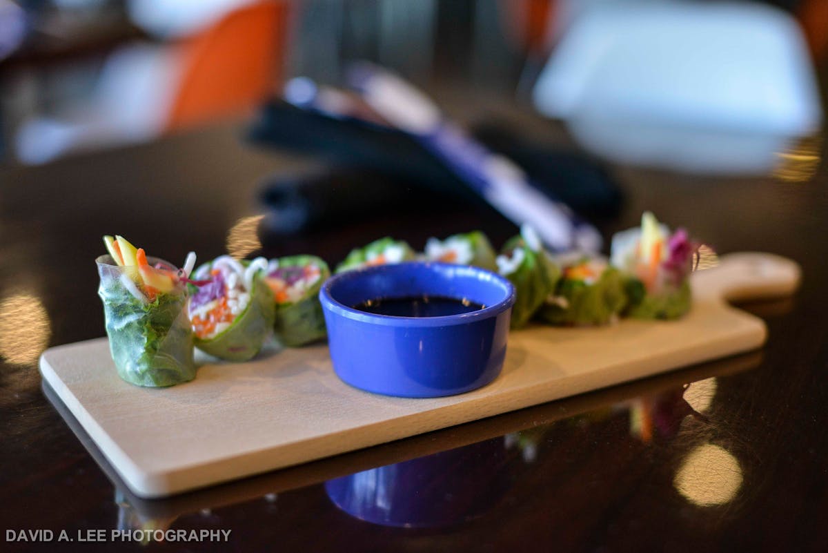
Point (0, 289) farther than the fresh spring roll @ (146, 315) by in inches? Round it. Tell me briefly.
Roughly 6 in.
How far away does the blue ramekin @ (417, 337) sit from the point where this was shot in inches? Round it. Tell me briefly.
22 in or so.
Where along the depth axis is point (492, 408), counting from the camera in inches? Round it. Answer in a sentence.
I'd estimate 22 in.
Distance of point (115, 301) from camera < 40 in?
Yep.
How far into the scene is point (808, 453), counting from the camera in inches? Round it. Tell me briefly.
Close to 22 in.
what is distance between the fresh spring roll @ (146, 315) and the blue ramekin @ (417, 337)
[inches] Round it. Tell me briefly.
Straight line: 4 in.
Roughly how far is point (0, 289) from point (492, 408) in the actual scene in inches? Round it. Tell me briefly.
~11 in
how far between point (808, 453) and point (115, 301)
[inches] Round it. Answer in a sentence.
The distance is about 11 in.
